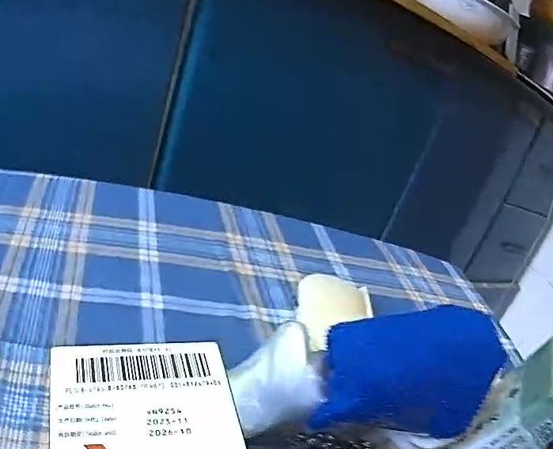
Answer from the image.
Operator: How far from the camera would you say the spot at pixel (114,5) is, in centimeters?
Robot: 46.2 centimeters
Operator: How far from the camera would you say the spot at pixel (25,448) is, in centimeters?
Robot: 16.2 centimeters
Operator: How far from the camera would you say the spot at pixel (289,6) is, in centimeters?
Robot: 56.4 centimeters
